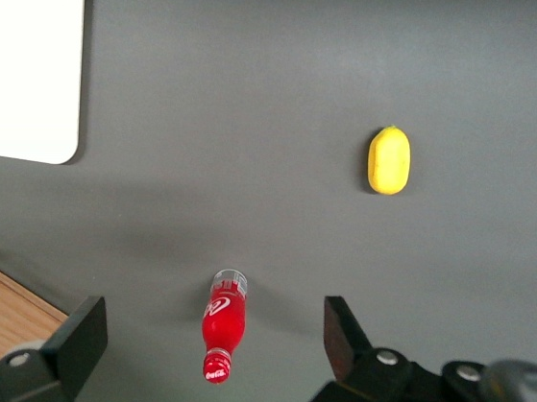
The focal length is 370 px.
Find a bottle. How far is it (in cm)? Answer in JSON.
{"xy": [224, 315], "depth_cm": 44.0}
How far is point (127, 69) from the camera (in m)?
0.502
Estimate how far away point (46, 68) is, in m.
0.506
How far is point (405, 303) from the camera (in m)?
0.543
